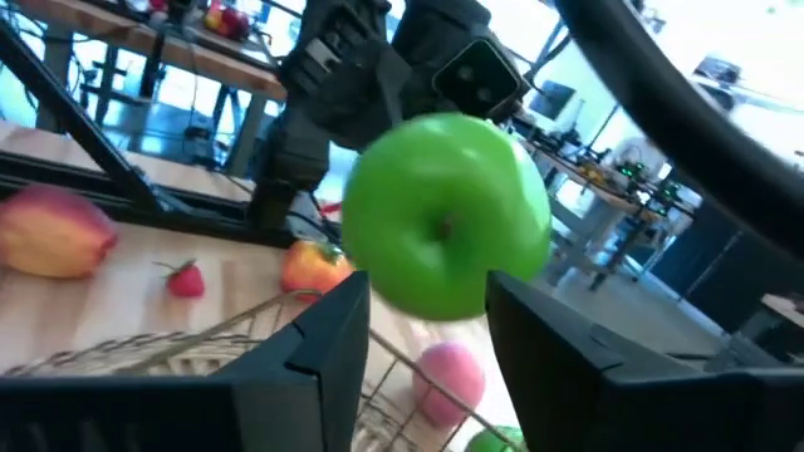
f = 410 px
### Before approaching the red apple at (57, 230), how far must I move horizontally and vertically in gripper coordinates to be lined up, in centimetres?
left 29.6cm / down 6.7cm

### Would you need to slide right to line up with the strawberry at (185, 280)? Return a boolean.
false

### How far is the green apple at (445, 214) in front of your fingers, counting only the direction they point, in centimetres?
3.4cm

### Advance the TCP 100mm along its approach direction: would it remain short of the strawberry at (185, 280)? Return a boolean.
true

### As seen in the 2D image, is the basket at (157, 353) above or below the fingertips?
below

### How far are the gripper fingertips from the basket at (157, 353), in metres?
0.335m

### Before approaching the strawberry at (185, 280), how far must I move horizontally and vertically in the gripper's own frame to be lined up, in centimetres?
left 22.8cm / down 14.1cm

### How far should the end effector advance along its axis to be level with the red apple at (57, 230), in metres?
0.220m

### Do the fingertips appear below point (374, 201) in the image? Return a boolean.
true

